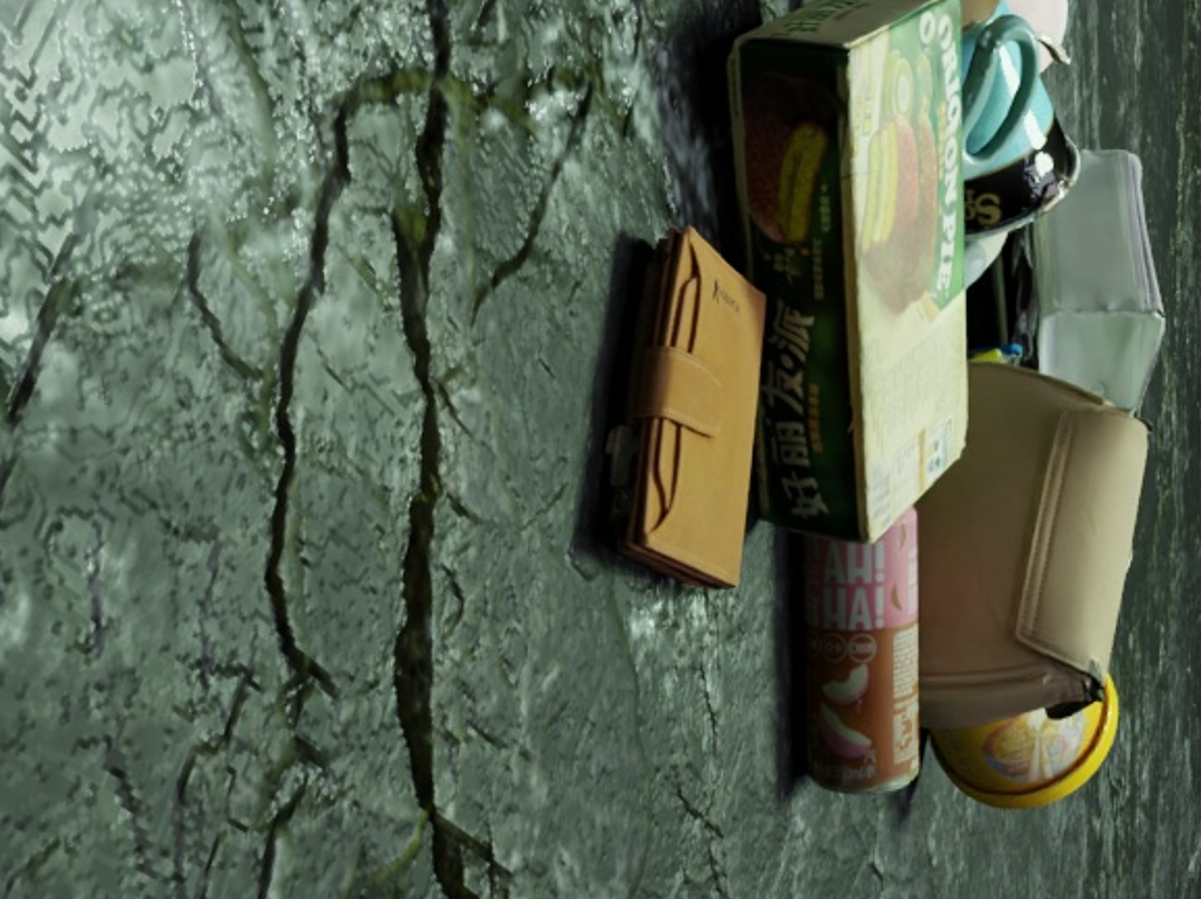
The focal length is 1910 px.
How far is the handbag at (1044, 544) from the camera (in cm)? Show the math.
Endpoints: (1033, 370), (977, 726)
True span ≈ 20.0 cm
Apparent span = sqrt((1033 - 977)^2 + (726 - 370)^2) = 360 px
Distance from the camera = focal length * true span / apparent span = 1910 * 20.0 / 360 = 106.1 cm
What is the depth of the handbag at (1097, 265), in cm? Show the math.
Endpoints: (1102, 150), (1117, 408)
True span ≈ 18.0 cm
Apparent span = sqrt((1117 - 1102)^2 + (408 - 150)^2) = 258 px
Distance from the camera = focal length * true span / apparent span = 1910 * 18.0 / 258 = 133.3 cm
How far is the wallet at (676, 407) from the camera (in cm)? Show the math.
Endpoints: (694, 228), (660, 573)
True span ≈ 14.3 cm
Apparent span = sqrt((694 - 660)^2 + (573 - 228)^2) = 347 px
Distance from the camera = focal length * true span / apparent span = 1910 * 14.3 / 347 = 78.7 cm
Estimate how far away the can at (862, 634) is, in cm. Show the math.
Endpoints: (860, 543), (862, 792)
True span ≈ 12.5 cm
Apparent span = sqrt((862 - 860)^2 + (792 - 543)^2) = 249 px
Distance from the camera = focal length * true span / apparent span = 1910 * 12.5 / 249 = 95.9 cm
